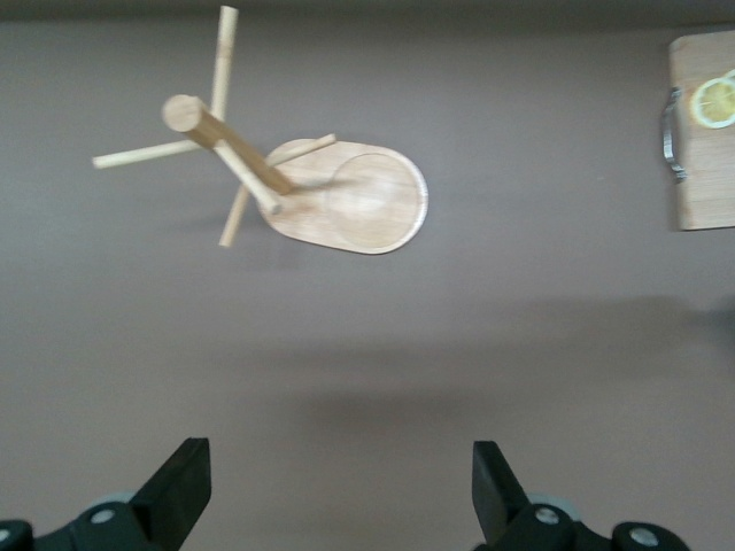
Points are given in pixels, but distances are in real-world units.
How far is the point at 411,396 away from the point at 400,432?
50 millimetres

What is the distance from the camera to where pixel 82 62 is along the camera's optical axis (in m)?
0.572

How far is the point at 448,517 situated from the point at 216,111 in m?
0.552

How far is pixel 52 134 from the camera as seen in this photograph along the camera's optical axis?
1.896 ft

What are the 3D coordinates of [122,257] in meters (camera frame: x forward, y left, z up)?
(0.583, 0.328, 0.030)

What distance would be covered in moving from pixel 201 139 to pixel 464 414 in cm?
45.2

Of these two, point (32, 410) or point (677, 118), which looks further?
point (32, 410)

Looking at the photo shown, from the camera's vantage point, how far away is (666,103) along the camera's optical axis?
0.550m

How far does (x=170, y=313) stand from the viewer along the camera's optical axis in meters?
0.584

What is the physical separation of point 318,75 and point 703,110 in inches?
18.54

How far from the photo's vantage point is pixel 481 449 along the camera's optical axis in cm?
14.4

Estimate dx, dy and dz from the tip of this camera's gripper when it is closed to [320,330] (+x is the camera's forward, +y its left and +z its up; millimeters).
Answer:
(415, 55, -2)

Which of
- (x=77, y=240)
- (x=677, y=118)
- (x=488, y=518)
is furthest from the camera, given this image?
(x=77, y=240)

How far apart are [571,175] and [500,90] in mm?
140

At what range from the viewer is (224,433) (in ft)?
1.934

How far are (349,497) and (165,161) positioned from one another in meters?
0.504

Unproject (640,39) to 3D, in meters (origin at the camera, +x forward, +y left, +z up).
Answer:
(0.547, -0.334, 0.299)

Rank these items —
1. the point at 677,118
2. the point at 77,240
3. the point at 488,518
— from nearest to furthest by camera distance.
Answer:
the point at 488,518
the point at 677,118
the point at 77,240

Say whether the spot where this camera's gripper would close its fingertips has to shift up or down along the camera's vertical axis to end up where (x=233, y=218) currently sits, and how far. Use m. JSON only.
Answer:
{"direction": "up", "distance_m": 0.121}

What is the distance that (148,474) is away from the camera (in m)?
0.596

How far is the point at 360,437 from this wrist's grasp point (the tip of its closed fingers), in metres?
0.444

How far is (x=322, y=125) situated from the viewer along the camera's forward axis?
1.858ft

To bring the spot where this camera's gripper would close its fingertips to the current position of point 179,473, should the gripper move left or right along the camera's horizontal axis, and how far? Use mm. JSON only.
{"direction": "left", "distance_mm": 44}

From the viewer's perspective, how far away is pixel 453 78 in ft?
1.832

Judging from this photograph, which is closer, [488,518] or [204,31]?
[488,518]

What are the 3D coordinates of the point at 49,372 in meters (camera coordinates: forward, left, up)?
(0.593, 0.432, -0.124)

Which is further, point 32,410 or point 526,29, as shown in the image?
point 32,410
